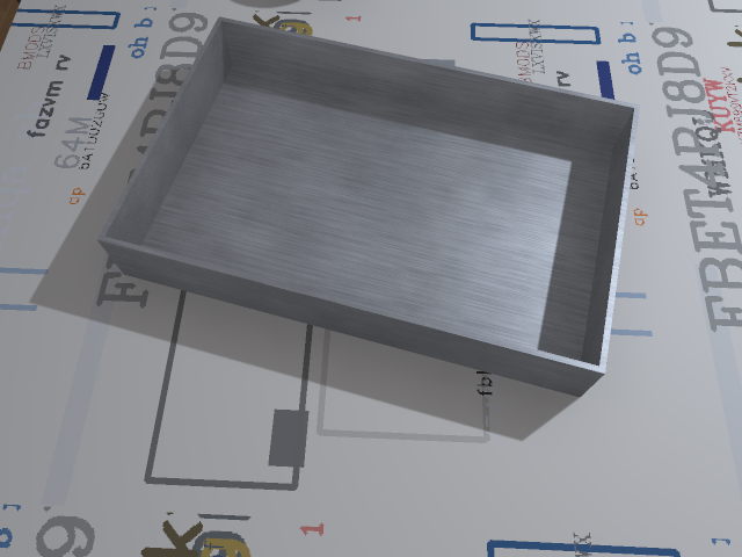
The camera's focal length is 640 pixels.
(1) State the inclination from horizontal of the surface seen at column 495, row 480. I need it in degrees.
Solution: 0 degrees
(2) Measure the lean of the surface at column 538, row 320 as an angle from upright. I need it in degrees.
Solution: 90 degrees
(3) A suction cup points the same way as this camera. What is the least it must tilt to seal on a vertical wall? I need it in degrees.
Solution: 64 degrees
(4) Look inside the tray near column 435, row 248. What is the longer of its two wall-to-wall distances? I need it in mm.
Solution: 273 mm
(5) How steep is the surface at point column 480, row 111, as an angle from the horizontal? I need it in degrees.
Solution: 90 degrees
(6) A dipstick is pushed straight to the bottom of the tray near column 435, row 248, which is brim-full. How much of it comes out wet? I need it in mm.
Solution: 40 mm
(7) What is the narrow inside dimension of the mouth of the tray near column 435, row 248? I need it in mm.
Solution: 173 mm
